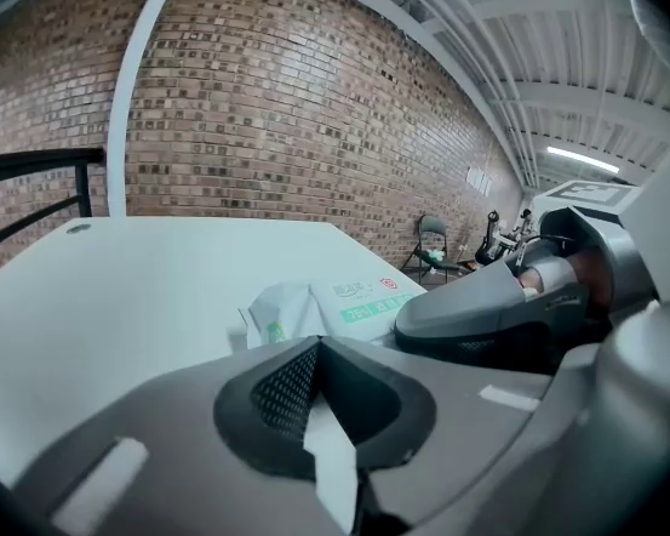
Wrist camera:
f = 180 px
Operator: Could you tell me how far apart point [327, 189] and point [311, 194] really are (centimetres)?
Robot: Roughly 13 cm.
Operator: how far apart point [305, 119] and point [463, 132]
Use centimetres.
Robot: ~207 cm
Operator: Say whether point [471, 178] is located less than 400 cm from the camera that shot this.
Robot: Yes.
